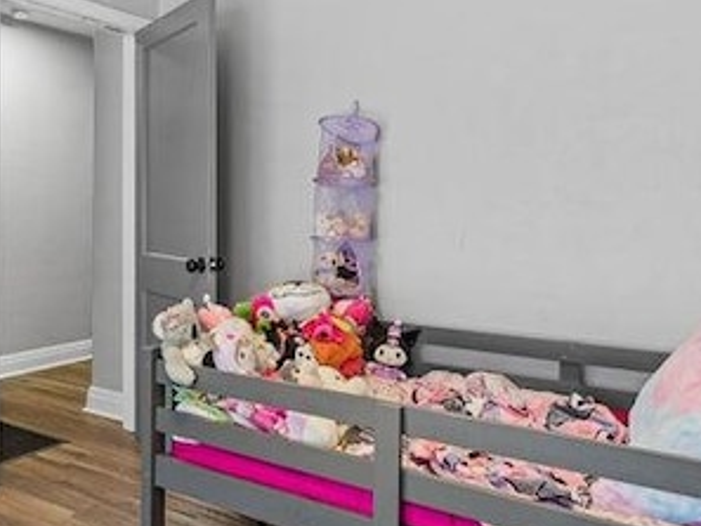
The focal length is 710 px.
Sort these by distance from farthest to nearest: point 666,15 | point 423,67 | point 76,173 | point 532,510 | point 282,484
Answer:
1. point 76,173
2. point 423,67
3. point 666,15
4. point 282,484
5. point 532,510

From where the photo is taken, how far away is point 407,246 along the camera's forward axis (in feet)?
9.42

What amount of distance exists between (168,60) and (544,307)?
75.1 inches

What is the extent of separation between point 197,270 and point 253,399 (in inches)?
42.2

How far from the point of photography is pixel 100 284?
3.79 meters

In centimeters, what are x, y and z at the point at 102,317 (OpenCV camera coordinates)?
(-137, 30, 378)

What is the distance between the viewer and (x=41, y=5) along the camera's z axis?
2847mm

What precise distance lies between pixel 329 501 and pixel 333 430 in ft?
0.59

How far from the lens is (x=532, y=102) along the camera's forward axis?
102 inches

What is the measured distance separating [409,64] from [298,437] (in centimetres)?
158

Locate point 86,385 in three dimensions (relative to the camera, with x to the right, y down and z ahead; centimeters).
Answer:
(-167, 77, 432)

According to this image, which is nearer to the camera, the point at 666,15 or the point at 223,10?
the point at 666,15

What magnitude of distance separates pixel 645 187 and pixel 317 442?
1.38m

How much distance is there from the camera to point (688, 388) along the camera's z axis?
181 cm

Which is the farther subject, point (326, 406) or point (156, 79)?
point (156, 79)

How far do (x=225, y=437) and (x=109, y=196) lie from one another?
2108 mm

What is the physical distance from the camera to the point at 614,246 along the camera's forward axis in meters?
2.49

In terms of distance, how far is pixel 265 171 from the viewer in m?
3.18

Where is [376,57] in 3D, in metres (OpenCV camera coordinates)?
(0.10, -0.84, 2.87)

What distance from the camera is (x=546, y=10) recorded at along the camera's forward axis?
2544mm

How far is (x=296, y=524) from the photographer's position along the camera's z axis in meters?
1.91

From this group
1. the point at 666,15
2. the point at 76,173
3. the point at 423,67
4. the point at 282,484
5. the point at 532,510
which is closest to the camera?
the point at 532,510

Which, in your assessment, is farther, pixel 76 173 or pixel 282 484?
pixel 76 173
